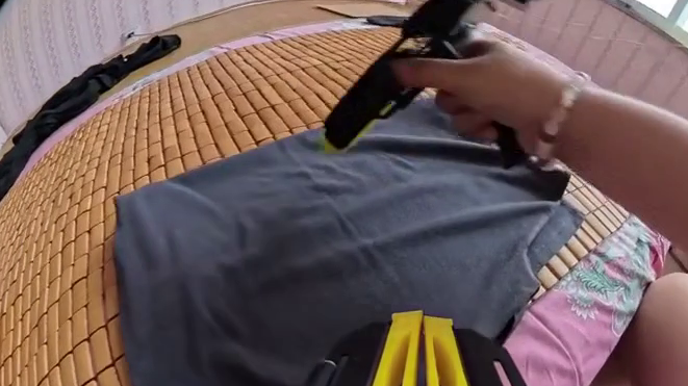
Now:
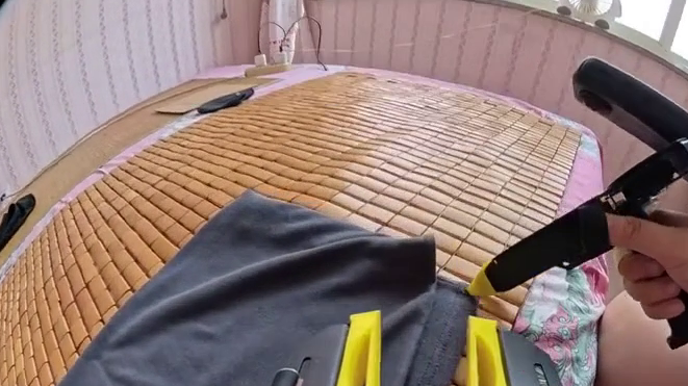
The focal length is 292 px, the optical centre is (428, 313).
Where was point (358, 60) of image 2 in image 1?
[505, 28]
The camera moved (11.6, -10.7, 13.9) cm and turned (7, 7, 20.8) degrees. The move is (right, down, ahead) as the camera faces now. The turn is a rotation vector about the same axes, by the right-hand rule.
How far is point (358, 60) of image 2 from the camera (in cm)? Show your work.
Match in image 1: (505, 28)
Lens distortion: too large to triangulate
Estimated depth ~ 144.3 cm
